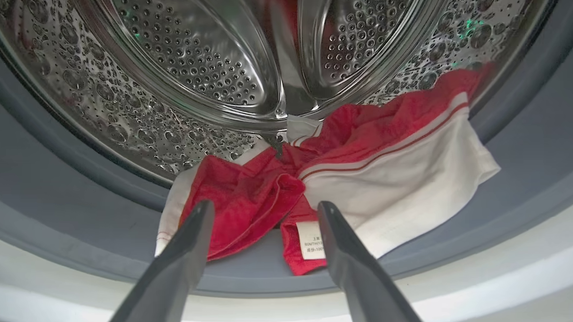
camera to the surface at (283, 113) distance pls
(a) 0.225 m
(b) 0.494 m
b
please estimate depth for the surface at (358, 18)
(a) 0.044 m
(b) 0.409 m
(c) 0.195 m
(d) 0.093 m
b
What is the distance between the camera and the surface at (251, 103)?
(a) 0.483 m
(b) 0.251 m
a
How far is the surface at (128, 265) from where the picture was taken?
(a) 0.226 m
(b) 0.149 m
b
Let me know the depth of the surface at (424, 38).
(a) 0.387 m
(b) 0.125 m
(c) 0.265 m
(d) 0.182 m
a
